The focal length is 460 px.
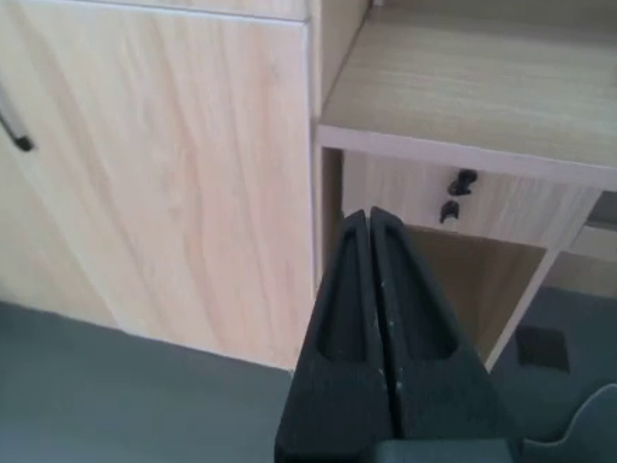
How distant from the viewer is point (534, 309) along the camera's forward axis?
1109 mm

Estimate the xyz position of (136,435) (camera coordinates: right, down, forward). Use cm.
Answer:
(-32.8, 39.0, 88.0)

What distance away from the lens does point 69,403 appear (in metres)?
0.921

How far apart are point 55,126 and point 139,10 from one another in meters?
0.218

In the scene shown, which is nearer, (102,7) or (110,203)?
(102,7)

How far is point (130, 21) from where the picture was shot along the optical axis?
46.9 centimetres

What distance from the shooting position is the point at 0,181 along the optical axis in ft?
2.285

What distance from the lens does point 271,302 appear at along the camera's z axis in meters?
0.769

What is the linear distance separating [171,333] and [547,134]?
744mm

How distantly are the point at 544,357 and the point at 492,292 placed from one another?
0.318m

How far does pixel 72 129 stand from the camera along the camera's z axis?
58.8 centimetres

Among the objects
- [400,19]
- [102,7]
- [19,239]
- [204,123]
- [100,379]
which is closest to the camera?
[102,7]

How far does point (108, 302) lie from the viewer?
88.7cm

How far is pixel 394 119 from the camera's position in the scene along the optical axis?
51.5cm

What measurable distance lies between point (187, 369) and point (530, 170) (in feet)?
2.513

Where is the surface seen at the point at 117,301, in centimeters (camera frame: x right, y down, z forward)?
(-35.6, 13.1, 87.4)

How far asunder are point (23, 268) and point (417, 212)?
2.407 ft

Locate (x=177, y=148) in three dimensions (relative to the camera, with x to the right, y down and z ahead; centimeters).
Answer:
(-15.9, -10.1, 57.2)

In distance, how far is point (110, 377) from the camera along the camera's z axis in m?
0.951

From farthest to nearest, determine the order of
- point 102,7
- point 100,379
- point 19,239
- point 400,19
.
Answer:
point 100,379, point 19,239, point 400,19, point 102,7

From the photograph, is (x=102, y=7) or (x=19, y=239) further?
(x=19, y=239)

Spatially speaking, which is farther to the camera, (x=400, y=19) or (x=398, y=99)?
(x=400, y=19)

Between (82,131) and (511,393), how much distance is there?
0.961 metres
